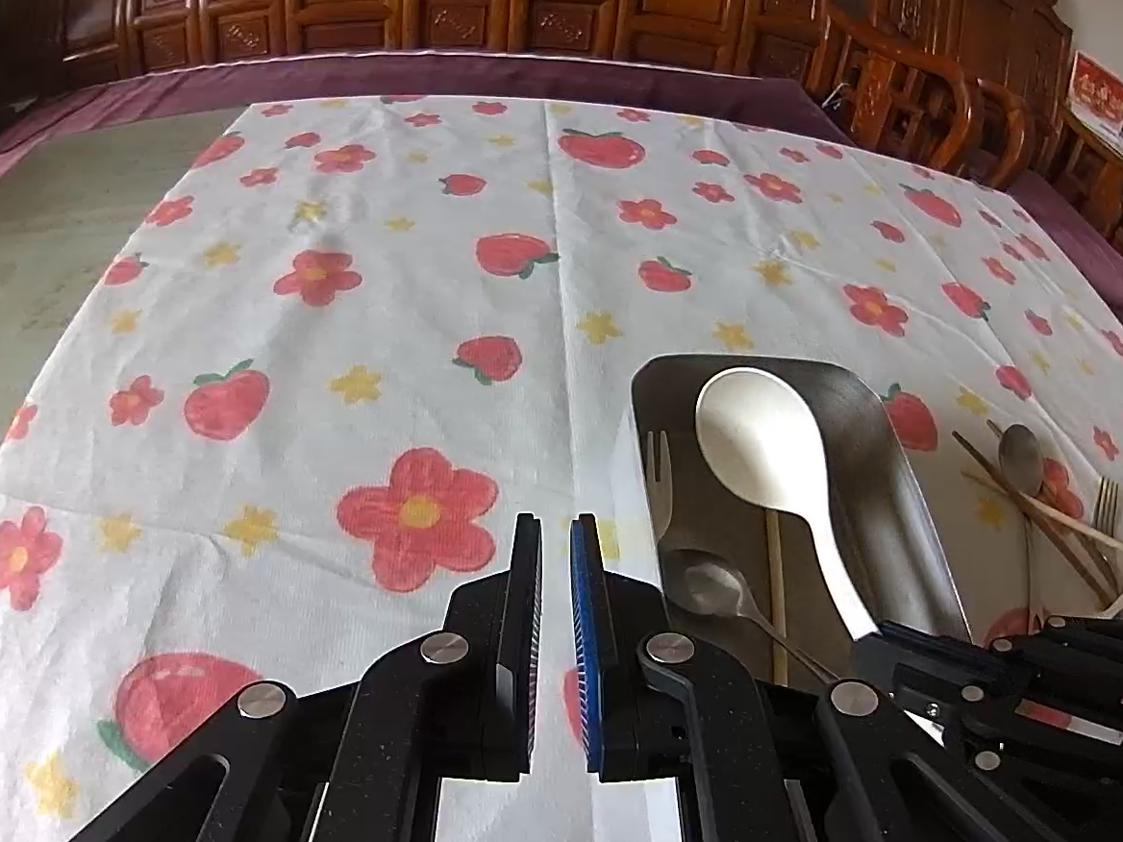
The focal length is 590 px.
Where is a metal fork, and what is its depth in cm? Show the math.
Position in the image: (661, 445)
Endpoints: (655, 432), (662, 537)
Size in the image = √((662 - 655)² + (537 - 432)²) = 105 px
Real size ≈ 4.6 cm
Distance from the camera = focal length × real size / size in the image = 590 × 4.6 / 105 = 25.8 cm
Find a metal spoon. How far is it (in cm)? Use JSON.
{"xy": [704, 583], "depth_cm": 22.7}
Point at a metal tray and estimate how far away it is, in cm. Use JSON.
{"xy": [885, 532], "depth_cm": 22.9}
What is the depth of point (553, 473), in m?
0.268
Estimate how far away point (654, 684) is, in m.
0.076
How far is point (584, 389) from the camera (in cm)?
30.5
